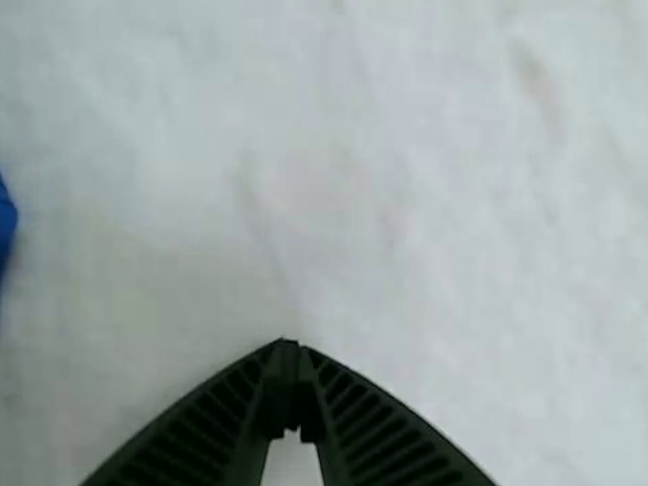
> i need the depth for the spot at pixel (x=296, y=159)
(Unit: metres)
Maybe 0.123 metres.
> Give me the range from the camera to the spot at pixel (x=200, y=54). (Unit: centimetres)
I'd estimate 12.2 centimetres.
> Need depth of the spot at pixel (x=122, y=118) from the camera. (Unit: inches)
Roughly 4.9 inches.
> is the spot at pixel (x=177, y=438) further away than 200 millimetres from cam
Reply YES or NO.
NO.
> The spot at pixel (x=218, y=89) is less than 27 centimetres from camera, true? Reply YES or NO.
YES.
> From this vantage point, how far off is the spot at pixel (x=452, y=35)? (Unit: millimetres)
Looks like 119 millimetres.
